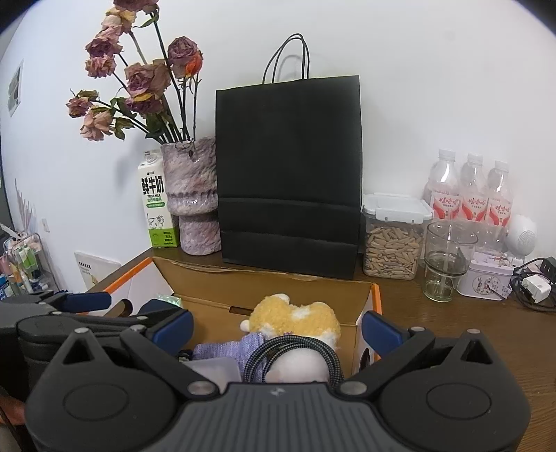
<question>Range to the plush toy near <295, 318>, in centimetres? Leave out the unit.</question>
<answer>26.0</answer>
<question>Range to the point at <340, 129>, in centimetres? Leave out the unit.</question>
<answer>33.4</answer>
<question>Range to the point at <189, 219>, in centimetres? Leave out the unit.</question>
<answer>50.1</answer>
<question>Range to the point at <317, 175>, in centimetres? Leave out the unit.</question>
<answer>38.1</answer>
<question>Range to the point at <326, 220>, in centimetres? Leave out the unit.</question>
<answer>40.4</answer>
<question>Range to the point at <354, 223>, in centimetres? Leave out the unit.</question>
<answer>38.7</answer>
